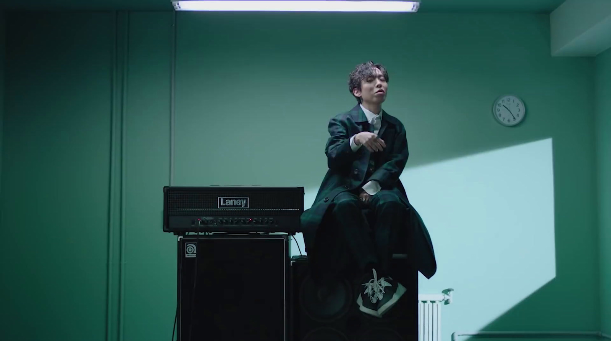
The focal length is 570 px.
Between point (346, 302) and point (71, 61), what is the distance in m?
2.74

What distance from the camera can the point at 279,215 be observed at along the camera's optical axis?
222 cm

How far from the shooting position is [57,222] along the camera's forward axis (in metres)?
3.78

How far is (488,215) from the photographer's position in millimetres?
3795

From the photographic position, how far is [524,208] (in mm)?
3803

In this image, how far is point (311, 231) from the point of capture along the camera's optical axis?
6.89ft

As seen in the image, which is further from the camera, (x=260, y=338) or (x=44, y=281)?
(x=44, y=281)

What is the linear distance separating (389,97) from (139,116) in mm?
1684

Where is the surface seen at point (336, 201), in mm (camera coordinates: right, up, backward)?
(117, -114, -2135)

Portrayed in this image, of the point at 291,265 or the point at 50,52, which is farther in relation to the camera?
the point at 50,52

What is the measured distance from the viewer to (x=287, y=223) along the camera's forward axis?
221 centimetres

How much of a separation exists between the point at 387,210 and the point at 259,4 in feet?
5.01

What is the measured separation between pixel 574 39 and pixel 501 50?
47 cm

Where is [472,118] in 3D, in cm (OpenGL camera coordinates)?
(113, 35, -384)

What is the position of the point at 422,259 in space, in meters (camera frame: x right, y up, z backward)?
(0.42, -0.32, -2.07)

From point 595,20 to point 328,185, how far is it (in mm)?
2120

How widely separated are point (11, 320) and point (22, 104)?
1.44 metres

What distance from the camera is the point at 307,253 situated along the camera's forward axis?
84.1 inches

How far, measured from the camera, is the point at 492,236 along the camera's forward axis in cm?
378

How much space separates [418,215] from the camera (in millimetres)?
2102

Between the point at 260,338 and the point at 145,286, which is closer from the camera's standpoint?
the point at 260,338
